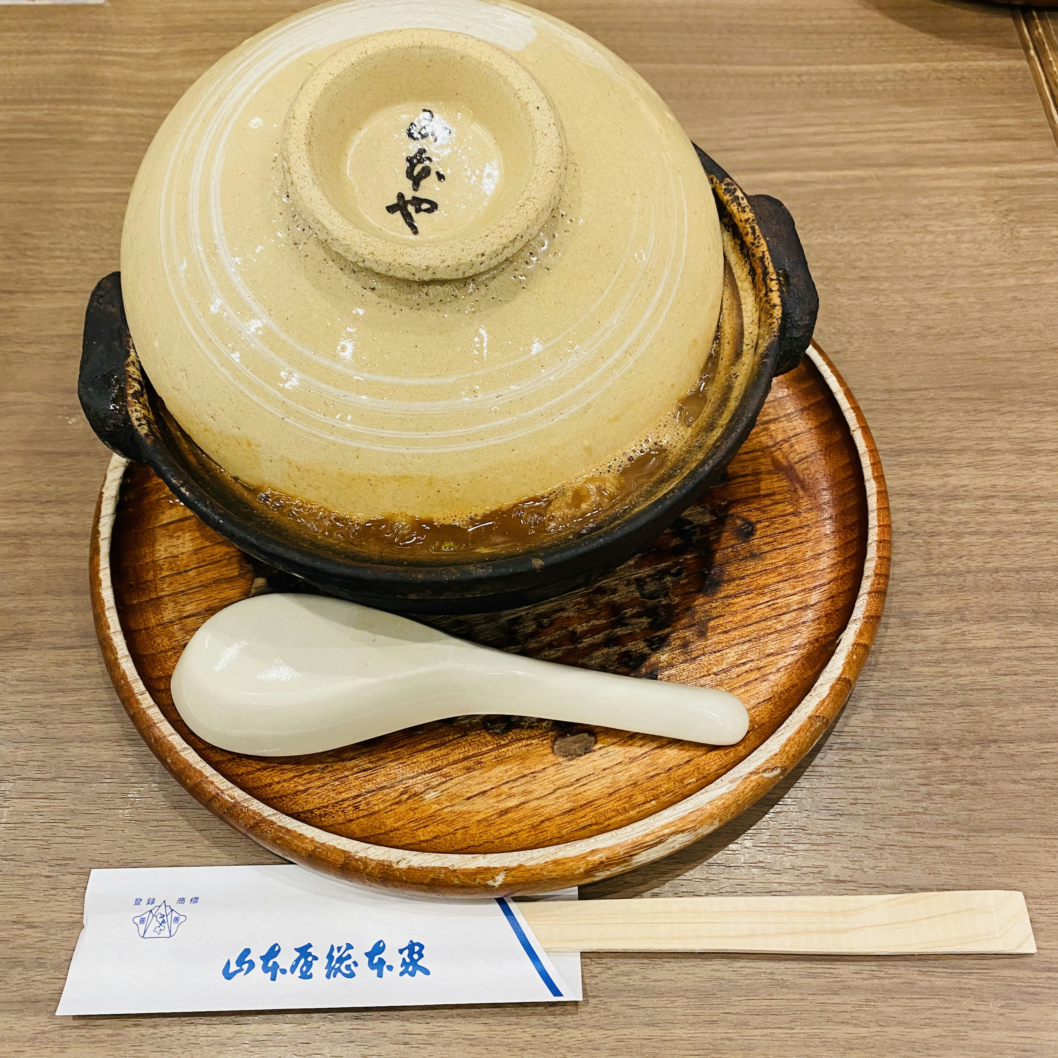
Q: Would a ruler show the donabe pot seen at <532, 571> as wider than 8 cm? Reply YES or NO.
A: YES.
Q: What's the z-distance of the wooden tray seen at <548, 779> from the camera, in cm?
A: About 36.3 cm.
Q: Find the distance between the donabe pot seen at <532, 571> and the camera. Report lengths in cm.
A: About 31.6 cm.
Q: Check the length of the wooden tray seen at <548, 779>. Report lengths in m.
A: About 0.198 m.
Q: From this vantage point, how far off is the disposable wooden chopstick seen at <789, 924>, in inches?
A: About 14.6 in.
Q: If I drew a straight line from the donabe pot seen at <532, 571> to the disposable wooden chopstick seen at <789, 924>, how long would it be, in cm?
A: About 12.8 cm.
